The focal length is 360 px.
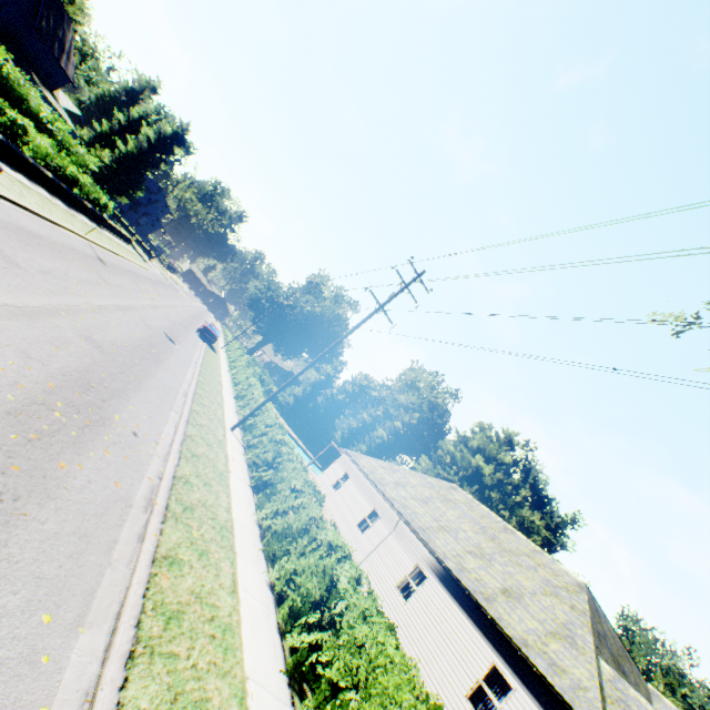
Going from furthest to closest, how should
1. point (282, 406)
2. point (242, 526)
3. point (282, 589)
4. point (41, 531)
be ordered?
point (282, 406) > point (242, 526) > point (282, 589) > point (41, 531)

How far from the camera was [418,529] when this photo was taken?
18.1m

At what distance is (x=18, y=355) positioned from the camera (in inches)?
239

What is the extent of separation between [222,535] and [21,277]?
7706mm

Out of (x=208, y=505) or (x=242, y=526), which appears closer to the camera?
(x=208, y=505)

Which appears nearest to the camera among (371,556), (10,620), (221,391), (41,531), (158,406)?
(10,620)

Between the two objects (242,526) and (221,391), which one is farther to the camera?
(221,391)

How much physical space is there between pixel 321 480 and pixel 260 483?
16.0 metres

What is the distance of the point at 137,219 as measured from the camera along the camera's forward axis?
67.4 metres

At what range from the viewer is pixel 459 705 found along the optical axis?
11.8 meters

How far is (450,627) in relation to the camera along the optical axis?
13.8 m

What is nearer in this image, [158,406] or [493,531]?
[158,406]

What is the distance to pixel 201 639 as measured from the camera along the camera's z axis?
477 centimetres

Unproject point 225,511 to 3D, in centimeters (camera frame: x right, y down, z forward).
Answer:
(-312, 379, 856)

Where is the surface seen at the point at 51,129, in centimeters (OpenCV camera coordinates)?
(-1891, -1407, 2212)

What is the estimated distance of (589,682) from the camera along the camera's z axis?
11.1m

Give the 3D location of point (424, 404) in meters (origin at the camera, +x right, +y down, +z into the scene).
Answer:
(12.94, 9.21, 66.25)

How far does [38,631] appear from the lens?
3.24 metres

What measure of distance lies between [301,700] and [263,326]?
60.6 metres

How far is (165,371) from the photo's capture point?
13.8 meters

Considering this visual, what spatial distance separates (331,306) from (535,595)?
54.1m

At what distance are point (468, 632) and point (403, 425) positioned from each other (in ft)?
147

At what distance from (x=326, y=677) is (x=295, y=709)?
83 centimetres
